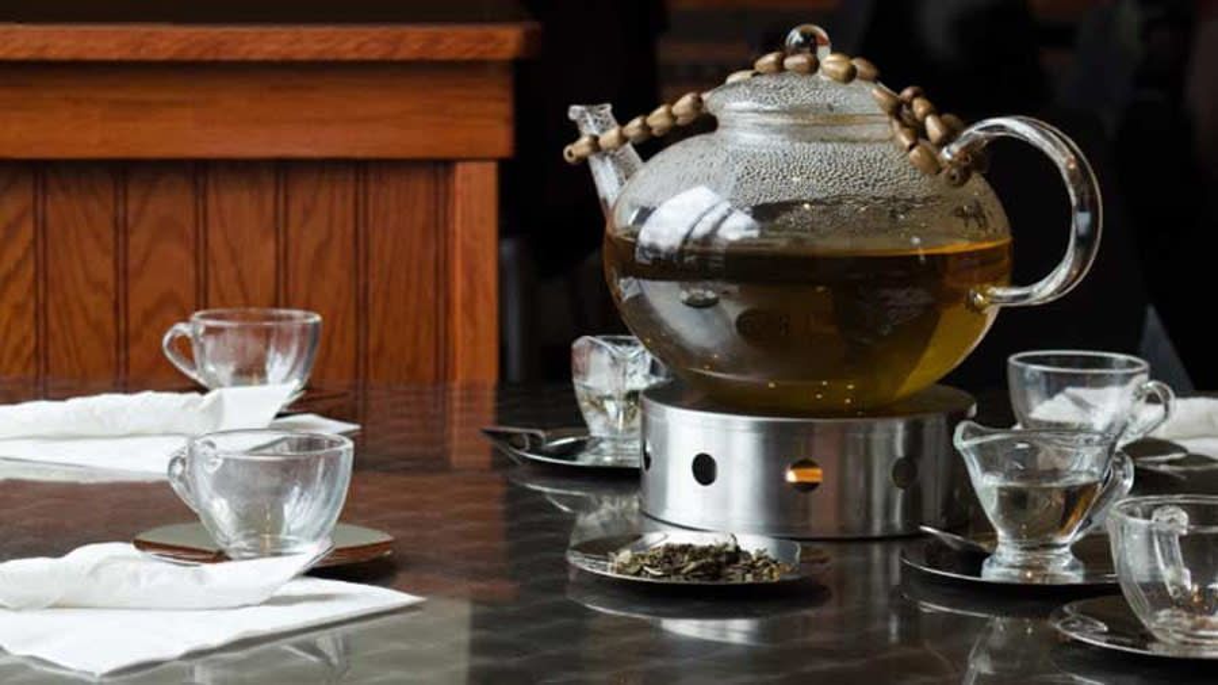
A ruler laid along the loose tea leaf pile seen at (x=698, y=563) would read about 0.09 metres.
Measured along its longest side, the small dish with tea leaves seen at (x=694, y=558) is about 0.13 metres.
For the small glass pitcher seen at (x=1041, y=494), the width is 0.08 metres.
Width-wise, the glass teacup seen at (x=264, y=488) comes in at 0.09 metres.
